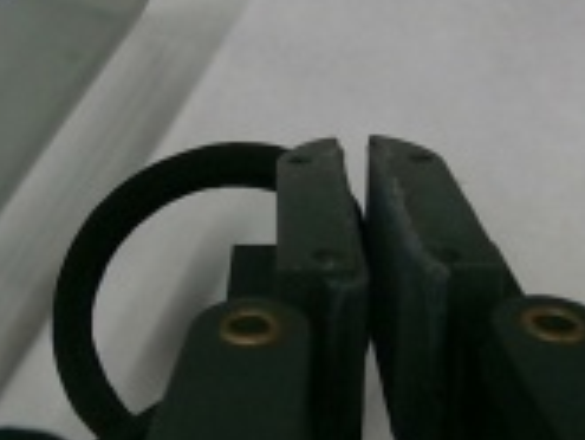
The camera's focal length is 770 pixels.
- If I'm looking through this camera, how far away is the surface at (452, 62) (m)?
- about 0.154 meters
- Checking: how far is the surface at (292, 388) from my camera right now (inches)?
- about 2.5 inches
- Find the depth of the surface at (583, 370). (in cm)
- about 6.5 centimeters
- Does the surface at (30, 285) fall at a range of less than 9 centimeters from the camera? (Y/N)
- N
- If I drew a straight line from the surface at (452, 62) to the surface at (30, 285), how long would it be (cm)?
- about 9.2 centimeters
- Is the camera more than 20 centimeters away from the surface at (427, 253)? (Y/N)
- N
